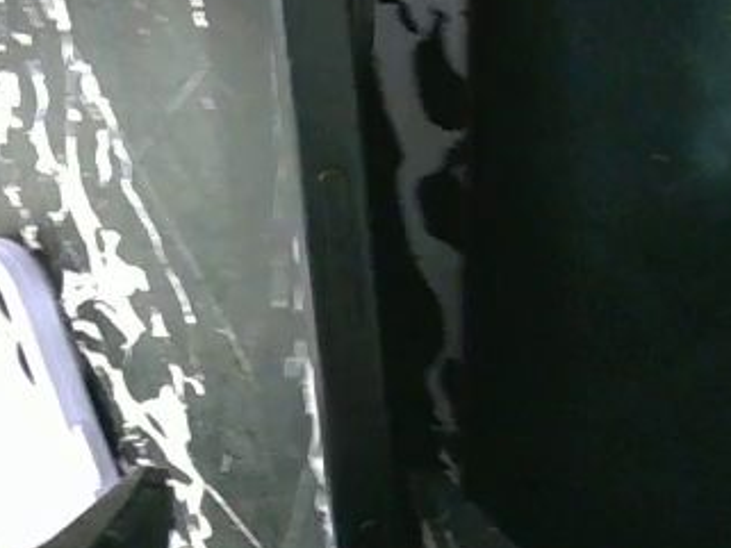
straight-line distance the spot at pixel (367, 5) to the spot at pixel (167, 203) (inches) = 3
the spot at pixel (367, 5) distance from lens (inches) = 5
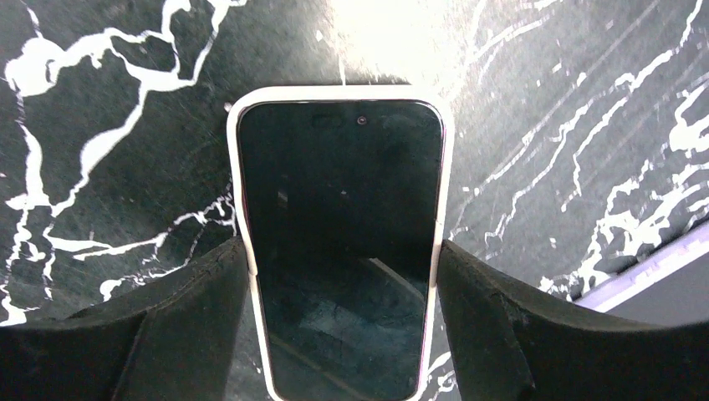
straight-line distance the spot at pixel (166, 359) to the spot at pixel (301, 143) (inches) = 3
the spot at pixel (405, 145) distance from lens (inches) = 5
